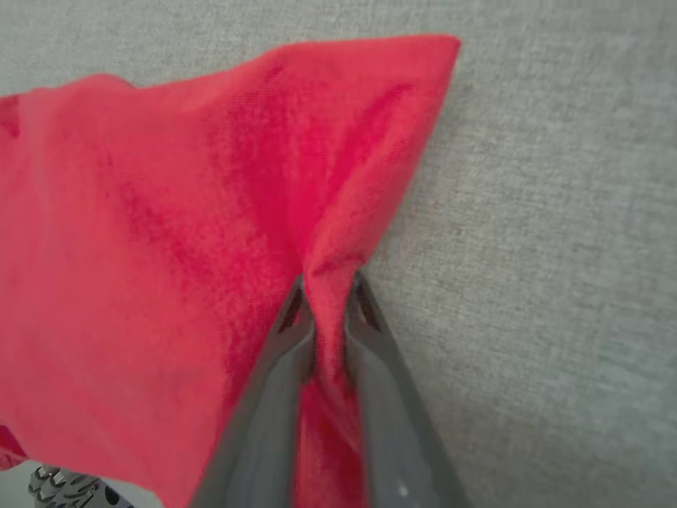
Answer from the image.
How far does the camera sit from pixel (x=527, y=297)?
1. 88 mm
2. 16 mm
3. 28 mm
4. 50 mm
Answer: 1
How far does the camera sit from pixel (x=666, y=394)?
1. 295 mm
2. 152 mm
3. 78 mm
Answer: 3
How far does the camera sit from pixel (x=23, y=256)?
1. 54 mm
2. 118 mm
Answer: 2
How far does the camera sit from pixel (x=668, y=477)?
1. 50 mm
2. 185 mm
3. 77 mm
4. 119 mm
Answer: 3
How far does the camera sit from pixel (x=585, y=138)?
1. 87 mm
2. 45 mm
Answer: 1
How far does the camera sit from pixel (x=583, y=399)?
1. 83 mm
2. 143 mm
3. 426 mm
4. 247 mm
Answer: 1
